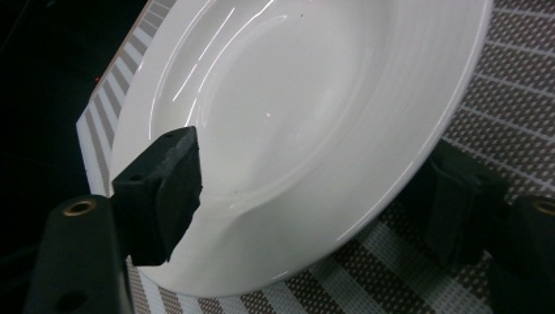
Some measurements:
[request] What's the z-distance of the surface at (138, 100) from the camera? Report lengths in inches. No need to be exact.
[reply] about 8 inches
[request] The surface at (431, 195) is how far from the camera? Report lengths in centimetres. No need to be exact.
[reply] about 8 centimetres
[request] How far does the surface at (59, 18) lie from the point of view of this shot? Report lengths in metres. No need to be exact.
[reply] about 1.16 metres
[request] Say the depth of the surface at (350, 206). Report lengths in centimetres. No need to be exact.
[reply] about 8 centimetres
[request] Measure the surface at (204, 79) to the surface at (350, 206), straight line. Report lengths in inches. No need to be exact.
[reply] about 6 inches
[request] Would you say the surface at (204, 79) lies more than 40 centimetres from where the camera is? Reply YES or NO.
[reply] NO
